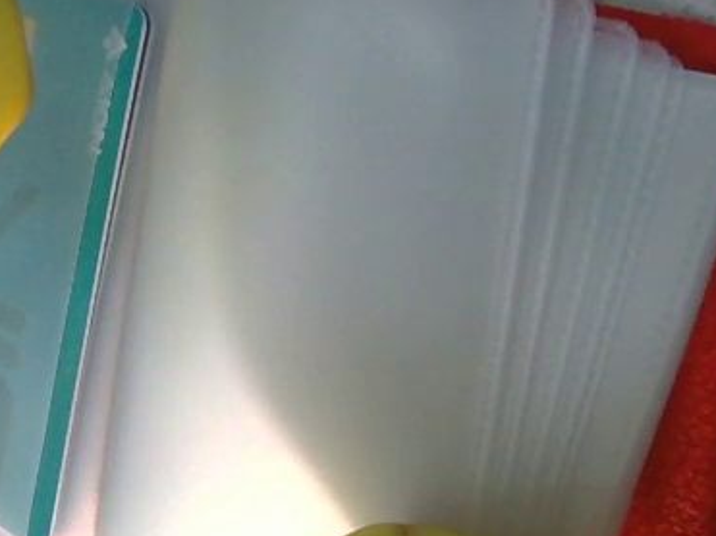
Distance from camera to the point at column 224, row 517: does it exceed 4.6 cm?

Yes

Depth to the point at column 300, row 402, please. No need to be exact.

Approximately 9 cm

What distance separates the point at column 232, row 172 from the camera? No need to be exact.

Approximately 9 cm

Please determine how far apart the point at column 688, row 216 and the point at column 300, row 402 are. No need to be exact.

Approximately 5 cm

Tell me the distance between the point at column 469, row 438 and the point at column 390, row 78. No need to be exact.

Approximately 4 cm

